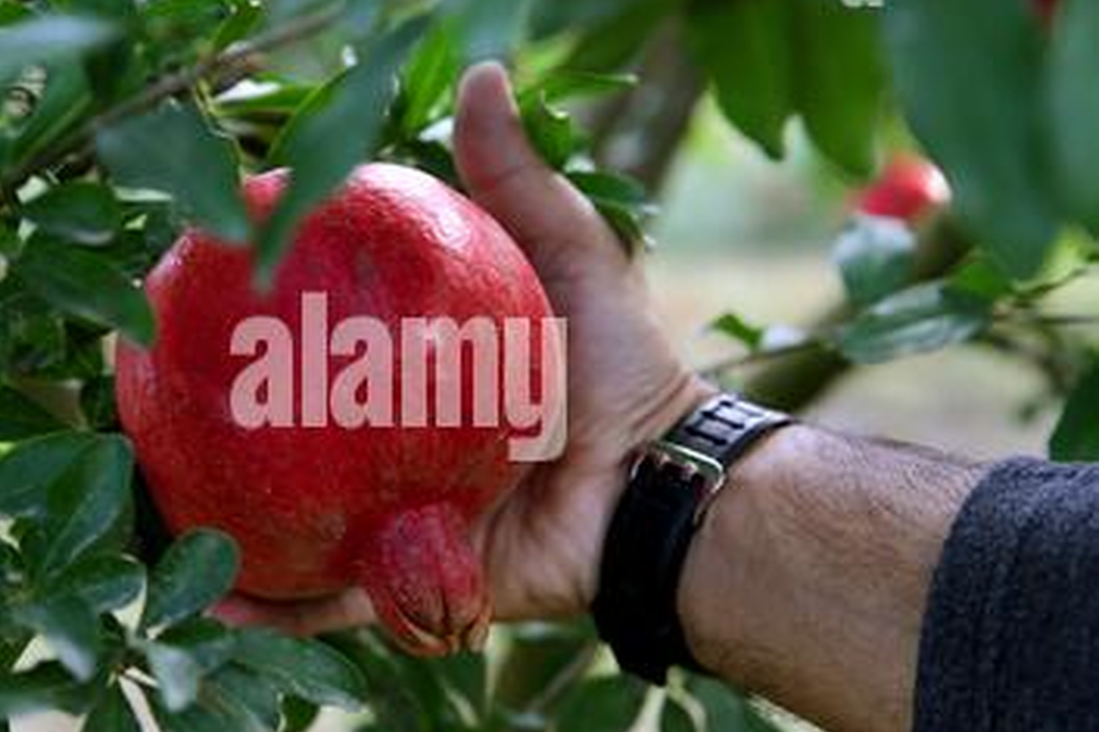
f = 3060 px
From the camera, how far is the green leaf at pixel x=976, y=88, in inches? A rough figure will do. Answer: It's roughly 20in from the lens.
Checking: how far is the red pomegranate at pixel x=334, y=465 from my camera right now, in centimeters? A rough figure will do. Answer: The red pomegranate at pixel x=334, y=465 sits about 70cm away.
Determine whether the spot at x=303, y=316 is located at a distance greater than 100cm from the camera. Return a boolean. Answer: False
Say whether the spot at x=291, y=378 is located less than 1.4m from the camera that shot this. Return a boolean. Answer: True
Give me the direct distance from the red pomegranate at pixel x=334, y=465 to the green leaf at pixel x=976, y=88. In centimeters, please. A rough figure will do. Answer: Looks like 23cm.
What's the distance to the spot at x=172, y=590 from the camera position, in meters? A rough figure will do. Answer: Depth: 0.68m.
